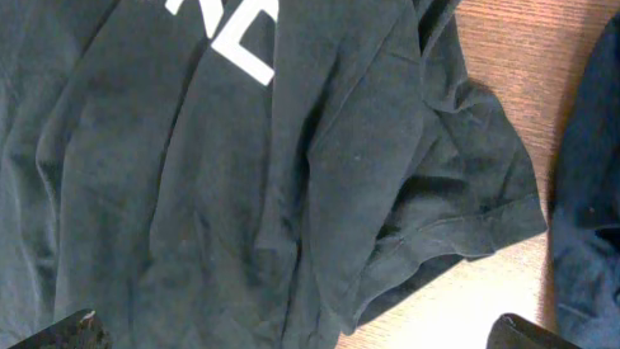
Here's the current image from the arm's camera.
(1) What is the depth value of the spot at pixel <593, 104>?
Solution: about 9.3 in
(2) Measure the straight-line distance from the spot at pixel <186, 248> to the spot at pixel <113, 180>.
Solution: about 3.1 in
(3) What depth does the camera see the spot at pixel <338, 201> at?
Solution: about 11.2 in
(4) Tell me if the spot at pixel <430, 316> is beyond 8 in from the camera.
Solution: yep
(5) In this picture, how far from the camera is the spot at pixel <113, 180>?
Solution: about 12.6 in
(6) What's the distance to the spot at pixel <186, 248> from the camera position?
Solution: about 12.4 in
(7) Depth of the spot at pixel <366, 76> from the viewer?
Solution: about 10.7 in
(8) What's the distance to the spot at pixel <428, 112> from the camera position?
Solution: about 10.5 in
